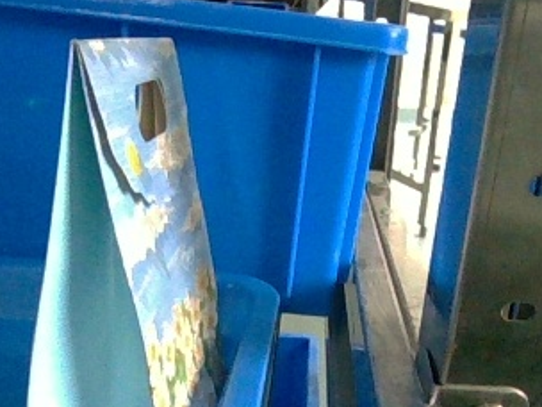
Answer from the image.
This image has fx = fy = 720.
Query: What is the distance between the camera and the surface at (143, 313)?
Result: 22.6 cm
Query: Let me know the depth of the surface at (161, 368).
Result: 23.6 cm
Query: The surface at (82, 252) or the surface at (138, 13): which one is nearer the camera?
Result: the surface at (82, 252)
